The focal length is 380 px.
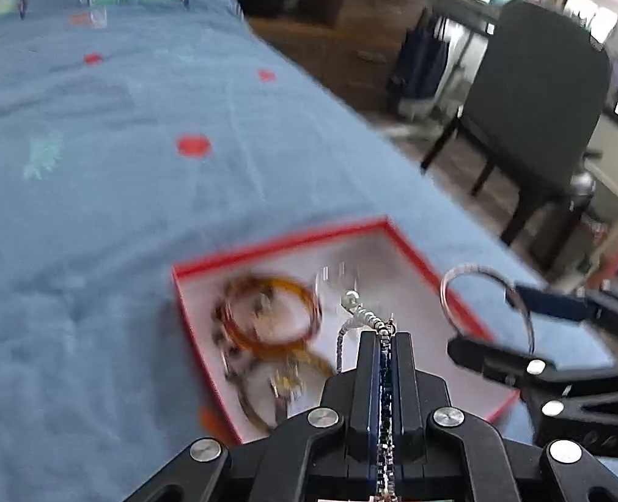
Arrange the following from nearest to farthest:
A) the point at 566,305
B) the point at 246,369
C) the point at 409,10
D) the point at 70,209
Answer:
1. the point at 566,305
2. the point at 246,369
3. the point at 70,209
4. the point at 409,10

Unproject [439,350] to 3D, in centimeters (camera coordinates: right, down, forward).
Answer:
(10.8, 8.5, 29.8)

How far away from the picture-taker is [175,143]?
434mm

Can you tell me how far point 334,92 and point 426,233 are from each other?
1.496 metres

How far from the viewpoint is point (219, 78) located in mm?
602

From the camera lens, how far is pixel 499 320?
0.336 meters

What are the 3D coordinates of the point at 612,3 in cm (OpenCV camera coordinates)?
(116.0, -103.1, 89.4)

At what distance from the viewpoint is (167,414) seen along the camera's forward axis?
218 mm

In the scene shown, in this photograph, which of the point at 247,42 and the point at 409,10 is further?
the point at 409,10

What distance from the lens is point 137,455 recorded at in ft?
0.630

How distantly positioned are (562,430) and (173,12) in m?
1.205

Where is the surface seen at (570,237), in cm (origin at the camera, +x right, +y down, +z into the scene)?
(96.1, -4.9, 115.7)

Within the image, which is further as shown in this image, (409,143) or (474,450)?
(409,143)

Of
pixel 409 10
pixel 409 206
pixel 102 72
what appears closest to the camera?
pixel 409 206

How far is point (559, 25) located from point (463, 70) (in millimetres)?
1031

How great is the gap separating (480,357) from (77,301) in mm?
284

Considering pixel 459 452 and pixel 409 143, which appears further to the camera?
pixel 409 143

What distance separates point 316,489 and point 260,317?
0.741ft

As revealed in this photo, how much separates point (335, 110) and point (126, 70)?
15.35 inches

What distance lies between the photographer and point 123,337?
0.248 metres

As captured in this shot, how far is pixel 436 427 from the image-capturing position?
72mm

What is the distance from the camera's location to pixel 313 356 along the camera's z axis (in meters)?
0.272

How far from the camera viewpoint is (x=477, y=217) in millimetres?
1398
